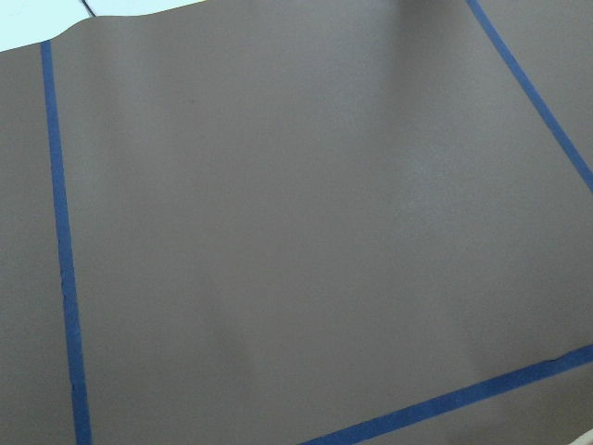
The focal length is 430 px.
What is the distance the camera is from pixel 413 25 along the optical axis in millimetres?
399

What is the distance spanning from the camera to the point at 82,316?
0.303 metres

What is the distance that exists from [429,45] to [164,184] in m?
0.264

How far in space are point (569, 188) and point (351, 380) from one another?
0.726 feet

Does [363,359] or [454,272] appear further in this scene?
[454,272]

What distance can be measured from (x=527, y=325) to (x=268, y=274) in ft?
0.592

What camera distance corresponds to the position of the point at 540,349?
0.284 m

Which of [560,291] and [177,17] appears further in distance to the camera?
[177,17]

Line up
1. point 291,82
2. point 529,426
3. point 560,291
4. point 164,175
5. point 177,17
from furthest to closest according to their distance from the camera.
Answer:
point 177,17, point 291,82, point 164,175, point 560,291, point 529,426

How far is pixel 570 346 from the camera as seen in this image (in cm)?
28.4

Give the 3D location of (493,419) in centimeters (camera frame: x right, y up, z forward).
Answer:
(12.3, -12.2, 26.9)

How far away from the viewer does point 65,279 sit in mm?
314

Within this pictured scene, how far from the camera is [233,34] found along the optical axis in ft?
1.322

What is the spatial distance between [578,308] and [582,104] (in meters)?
0.177

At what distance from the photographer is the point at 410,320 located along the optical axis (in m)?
0.295

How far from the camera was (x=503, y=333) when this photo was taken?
0.949ft

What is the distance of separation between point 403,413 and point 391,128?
0.710 feet

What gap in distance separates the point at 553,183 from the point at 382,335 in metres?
0.181

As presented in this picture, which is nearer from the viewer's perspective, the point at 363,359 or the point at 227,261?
the point at 363,359

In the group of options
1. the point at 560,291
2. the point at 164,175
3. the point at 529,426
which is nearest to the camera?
the point at 529,426

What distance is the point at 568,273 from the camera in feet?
0.995

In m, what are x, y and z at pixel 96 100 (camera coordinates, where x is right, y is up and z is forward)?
(-0.176, 0.109, 0.378)

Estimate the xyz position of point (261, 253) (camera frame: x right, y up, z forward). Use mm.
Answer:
(-26, -21, 318)
